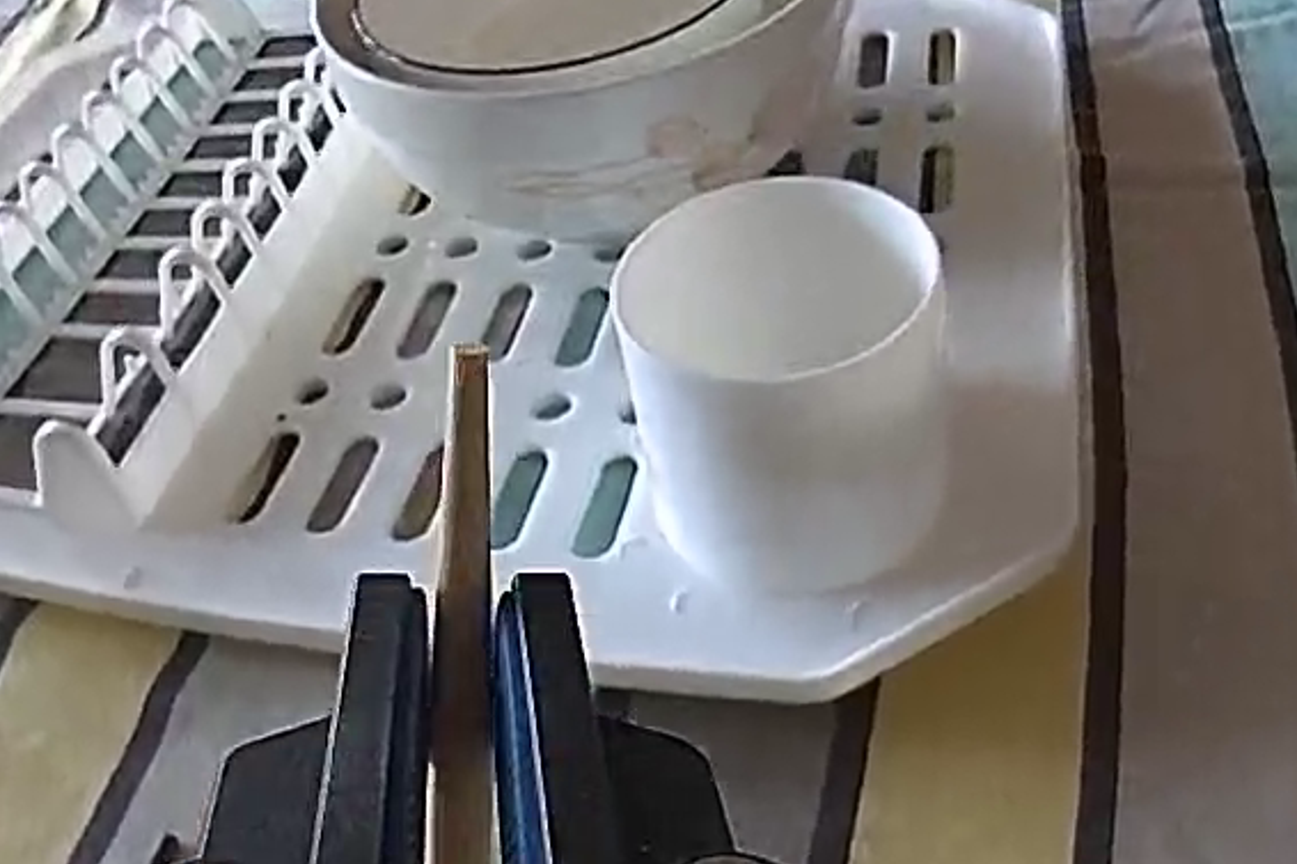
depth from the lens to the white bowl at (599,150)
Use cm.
approx. 34.3 cm

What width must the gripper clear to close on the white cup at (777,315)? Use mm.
approx. 62 mm

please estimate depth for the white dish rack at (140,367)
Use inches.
approx. 15.7 in

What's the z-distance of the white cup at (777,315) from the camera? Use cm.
approx. 29.6 cm

